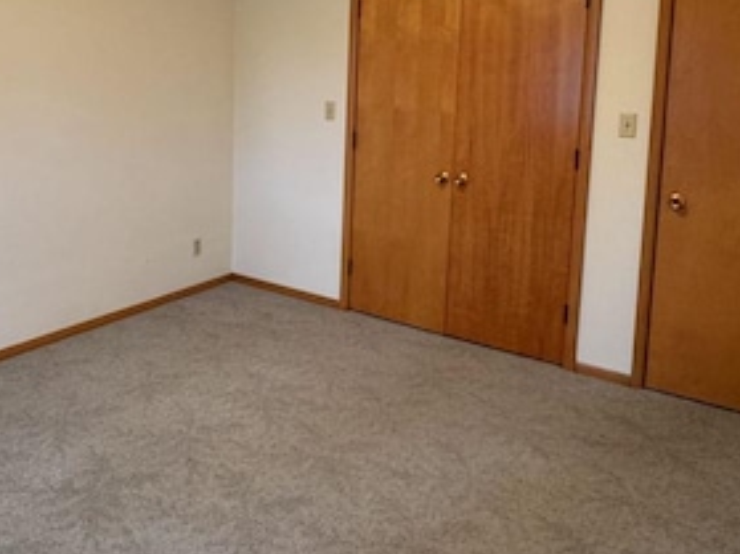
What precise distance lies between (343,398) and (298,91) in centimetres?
193

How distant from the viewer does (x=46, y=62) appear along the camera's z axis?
10.1 ft

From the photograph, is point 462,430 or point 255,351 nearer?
point 462,430

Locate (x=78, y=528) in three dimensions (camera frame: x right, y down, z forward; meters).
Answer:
(-0.93, 0.77, 2.23)

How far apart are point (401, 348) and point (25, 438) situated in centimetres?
192

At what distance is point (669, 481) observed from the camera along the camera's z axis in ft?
9.43

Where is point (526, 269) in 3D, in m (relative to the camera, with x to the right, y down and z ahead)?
(0.75, -0.08, 3.75)

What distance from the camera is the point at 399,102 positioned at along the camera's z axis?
12.6 feet

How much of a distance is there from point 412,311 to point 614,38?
1.80 metres

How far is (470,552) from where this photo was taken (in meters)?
2.37

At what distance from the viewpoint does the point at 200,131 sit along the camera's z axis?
416 cm

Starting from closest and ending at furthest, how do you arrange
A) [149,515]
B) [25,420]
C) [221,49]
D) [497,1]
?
[149,515], [25,420], [497,1], [221,49]

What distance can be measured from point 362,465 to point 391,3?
2.41 meters

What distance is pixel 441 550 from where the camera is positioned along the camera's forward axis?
2.37 meters

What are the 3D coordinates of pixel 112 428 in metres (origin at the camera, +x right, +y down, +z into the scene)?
(-1.06, 0.59, 2.81)

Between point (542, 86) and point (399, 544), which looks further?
point (542, 86)

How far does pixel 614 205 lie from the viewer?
3471 millimetres

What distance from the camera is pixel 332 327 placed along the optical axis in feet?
13.4

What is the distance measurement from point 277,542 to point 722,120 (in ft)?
8.07

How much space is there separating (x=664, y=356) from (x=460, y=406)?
0.99 metres

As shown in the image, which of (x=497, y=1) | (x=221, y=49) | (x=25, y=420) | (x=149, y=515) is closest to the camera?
(x=149, y=515)

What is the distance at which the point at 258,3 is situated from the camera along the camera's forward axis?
412 cm
